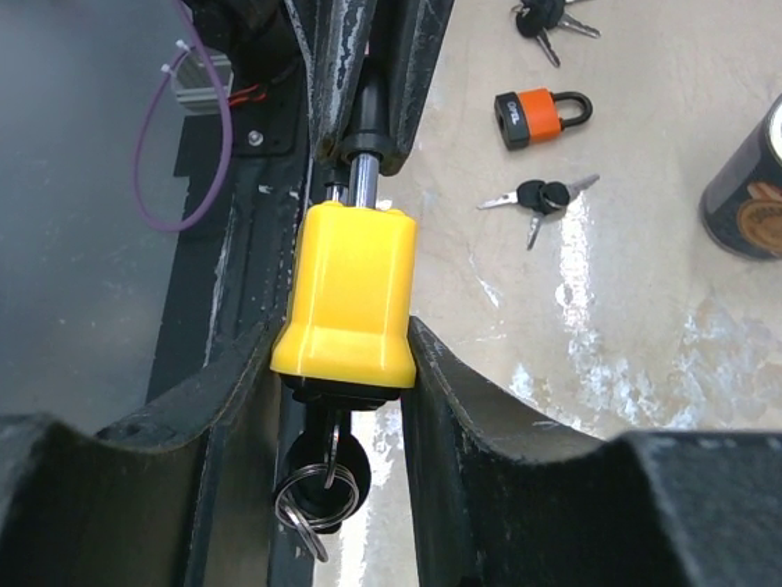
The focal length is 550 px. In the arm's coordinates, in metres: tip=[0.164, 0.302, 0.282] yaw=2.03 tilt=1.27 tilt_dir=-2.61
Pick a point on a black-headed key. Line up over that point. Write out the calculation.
Black-headed key: pixel (337, 465)
Where the gripper would land: (342, 327)
Error right in the image ≈ 0.005 m
Error up in the image ≈ -0.036 m
Image right, in the arm's axes = (cos(yaw), sin(yaw)) = (cos(2.03), sin(2.03)) = (-0.443, 0.896)
Image up, in the arm's axes = (-sin(yaw), cos(yaw)) = (-0.896, -0.443)
Move = error right · image right + error up · image up = 0.005 · (-0.443, 0.896) + (-0.036) · (-0.896, -0.443) = (0.030, 0.020) m
Goal = tip + move = (0.164, 0.302) + (0.030, 0.020) = (0.194, 0.322) m
Length of the move = √(0.030² + 0.020²) = 0.036 m
Lined up already (within 0.02 m)? 0.036 ≥ 0.02, so no
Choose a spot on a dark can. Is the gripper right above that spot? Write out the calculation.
Dark can: pixel (747, 191)
Where the gripper would land: (342, 327)
Error right in the image ≈ 0.205 m
Error up in the image ≈ 0.122 m
Image right, in the arm's axes = (cos(yaw), sin(yaw)) = (cos(2.03), sin(2.03)) = (-0.443, 0.896)
Image up, in the arm's axes = (-sin(yaw), cos(yaw)) = (-0.896, -0.443)
Move = error right · image right + error up · image up = 0.205 · (-0.443, 0.896) + 0.122 · (-0.896, -0.443) = (-0.200, 0.130) m
Goal = tip + move = (0.164, 0.302) + (-0.200, 0.130) = (-0.036, 0.432) m
Length of the move = √((-0.200)² + 0.130²) = 0.239 m
Lined up (within 0.02 m)? 0.239 ≥ 0.02, so no
